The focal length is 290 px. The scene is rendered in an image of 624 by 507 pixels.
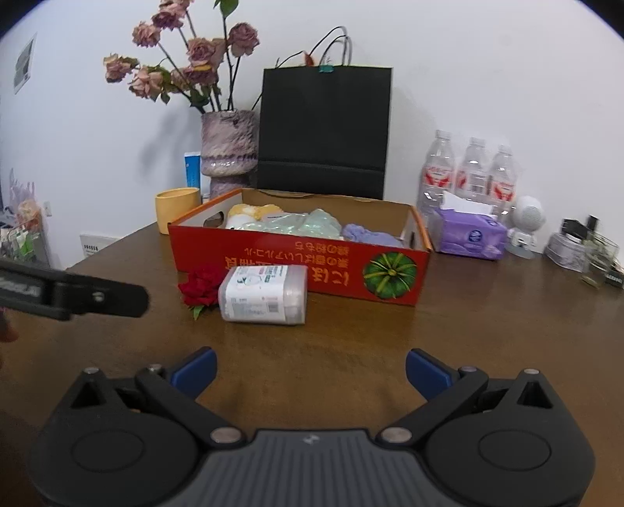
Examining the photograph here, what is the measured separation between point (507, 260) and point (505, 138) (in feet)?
0.902

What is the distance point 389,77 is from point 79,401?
21.99 inches

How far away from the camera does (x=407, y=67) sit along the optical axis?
0.470 m

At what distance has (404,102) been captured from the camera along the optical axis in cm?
51.2

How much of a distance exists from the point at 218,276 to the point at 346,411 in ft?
0.639

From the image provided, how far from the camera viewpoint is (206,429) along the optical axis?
57 millimetres

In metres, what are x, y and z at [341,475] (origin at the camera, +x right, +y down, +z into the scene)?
(0.005, 0.035, 0.044)

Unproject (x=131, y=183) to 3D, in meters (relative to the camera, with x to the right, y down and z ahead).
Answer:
(-0.608, -0.334, 0.800)

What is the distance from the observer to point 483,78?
1.401 ft

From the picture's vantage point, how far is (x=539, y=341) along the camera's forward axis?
265 millimetres

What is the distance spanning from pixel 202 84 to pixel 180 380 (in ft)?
1.869

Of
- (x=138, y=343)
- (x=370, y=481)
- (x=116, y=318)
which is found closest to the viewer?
(x=370, y=481)

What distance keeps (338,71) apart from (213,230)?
1.223ft

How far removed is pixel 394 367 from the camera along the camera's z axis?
239mm

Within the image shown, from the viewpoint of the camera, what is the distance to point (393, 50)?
0.457 m

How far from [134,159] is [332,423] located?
0.961 meters

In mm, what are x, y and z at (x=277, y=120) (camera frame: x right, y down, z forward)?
(-67, -311, 493)

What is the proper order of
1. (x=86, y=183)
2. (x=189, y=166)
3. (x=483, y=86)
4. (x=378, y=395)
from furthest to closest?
(x=86, y=183) > (x=189, y=166) > (x=483, y=86) > (x=378, y=395)

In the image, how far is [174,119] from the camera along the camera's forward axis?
2.175 feet

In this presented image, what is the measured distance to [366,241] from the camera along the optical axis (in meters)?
0.414

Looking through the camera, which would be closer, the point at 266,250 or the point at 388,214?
the point at 266,250

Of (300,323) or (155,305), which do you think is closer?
(300,323)

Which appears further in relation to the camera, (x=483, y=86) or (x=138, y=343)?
(x=483, y=86)
